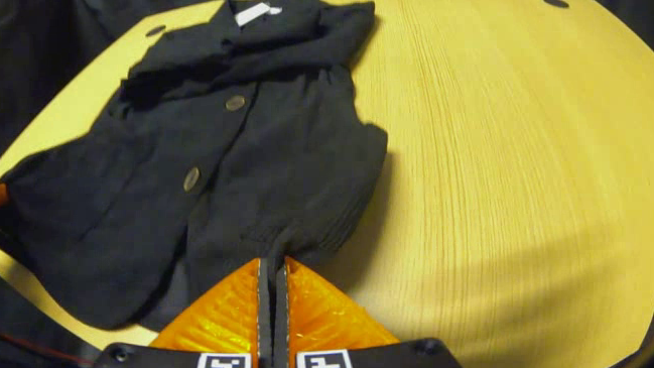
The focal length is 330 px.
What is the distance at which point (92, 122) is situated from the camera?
15.01 inches

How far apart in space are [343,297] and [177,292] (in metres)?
0.145

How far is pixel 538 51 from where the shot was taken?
356mm

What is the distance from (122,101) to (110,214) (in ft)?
0.699

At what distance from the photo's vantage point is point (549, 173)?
0.768ft

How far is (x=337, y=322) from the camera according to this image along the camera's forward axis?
0.105 metres

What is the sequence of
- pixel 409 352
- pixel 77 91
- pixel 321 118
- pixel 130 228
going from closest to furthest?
pixel 409 352
pixel 130 228
pixel 321 118
pixel 77 91

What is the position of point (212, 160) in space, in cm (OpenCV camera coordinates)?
(-9.9, -2.3, 27.6)

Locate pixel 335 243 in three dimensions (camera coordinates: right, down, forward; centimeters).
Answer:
(0.5, 3.6, 17.8)

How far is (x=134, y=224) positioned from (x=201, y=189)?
0.070 meters

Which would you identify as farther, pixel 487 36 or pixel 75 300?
pixel 487 36

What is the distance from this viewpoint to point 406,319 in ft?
0.612

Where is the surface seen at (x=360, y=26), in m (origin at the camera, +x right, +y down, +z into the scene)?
(0.052, -0.231, 0.392)

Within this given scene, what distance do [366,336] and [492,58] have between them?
0.390 meters

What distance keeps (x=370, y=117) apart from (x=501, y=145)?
0.127 m

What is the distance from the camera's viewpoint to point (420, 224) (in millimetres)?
228

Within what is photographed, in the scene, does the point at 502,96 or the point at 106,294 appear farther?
the point at 502,96

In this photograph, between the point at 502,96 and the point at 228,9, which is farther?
the point at 228,9

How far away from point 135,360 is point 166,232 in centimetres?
18.6

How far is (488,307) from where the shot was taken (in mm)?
181

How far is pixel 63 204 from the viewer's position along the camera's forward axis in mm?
262

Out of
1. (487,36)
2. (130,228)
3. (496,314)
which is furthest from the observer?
(487,36)

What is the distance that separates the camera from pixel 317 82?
33.8 cm
